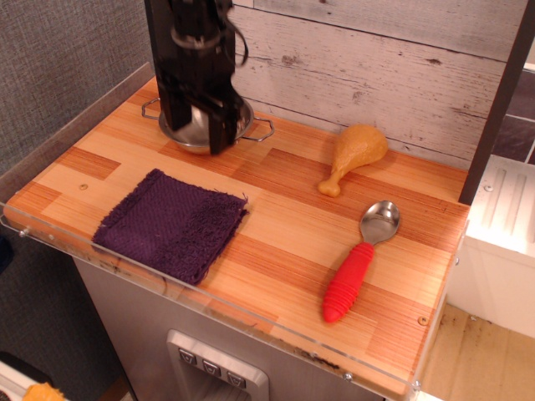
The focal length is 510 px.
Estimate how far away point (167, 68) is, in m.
0.460
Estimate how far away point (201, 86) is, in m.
0.440
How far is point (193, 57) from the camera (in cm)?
42.2
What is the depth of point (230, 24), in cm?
43.6
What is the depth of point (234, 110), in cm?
44.0
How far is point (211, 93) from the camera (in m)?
0.438
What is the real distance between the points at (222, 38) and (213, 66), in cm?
2.5
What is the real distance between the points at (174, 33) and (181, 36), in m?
0.007
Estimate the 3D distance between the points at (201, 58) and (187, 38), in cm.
1.9
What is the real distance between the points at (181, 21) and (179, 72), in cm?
5.3
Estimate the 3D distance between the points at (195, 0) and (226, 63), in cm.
7.3
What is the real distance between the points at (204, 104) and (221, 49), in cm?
5.3
